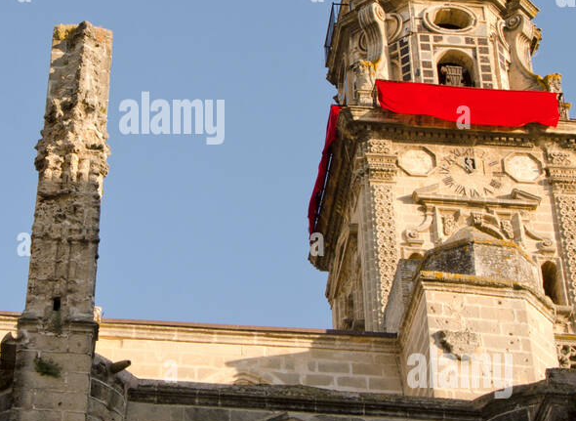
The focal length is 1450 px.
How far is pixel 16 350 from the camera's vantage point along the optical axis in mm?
12474

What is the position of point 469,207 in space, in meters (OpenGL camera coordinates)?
(3.68, 0.07, -29.95)

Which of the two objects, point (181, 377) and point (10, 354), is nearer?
point (10, 354)

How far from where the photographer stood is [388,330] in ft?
80.3

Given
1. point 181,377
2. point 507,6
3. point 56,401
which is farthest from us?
point 507,6

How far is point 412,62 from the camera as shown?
110 feet

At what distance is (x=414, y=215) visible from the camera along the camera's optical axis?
29.8 metres

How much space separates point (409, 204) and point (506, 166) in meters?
2.41

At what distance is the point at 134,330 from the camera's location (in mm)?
22779

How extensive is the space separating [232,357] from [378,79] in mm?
11360

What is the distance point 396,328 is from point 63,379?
12226mm

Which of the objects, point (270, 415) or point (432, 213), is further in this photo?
point (432, 213)

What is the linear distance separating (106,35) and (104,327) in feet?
28.2

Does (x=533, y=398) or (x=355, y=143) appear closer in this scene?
(x=533, y=398)

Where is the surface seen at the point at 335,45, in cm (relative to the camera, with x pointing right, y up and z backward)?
(119, 417, -3666)

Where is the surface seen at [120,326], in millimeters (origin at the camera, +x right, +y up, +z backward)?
(-2641, -1837, -22806)

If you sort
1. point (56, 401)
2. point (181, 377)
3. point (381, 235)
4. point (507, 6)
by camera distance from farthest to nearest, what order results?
point (507, 6) → point (381, 235) → point (181, 377) → point (56, 401)

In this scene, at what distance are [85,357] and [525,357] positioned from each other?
9058 mm

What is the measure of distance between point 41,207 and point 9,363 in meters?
1.55

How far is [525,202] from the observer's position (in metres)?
30.2

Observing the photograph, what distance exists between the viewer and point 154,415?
13308 mm

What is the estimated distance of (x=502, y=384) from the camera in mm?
19384

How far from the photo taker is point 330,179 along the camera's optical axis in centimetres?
3264
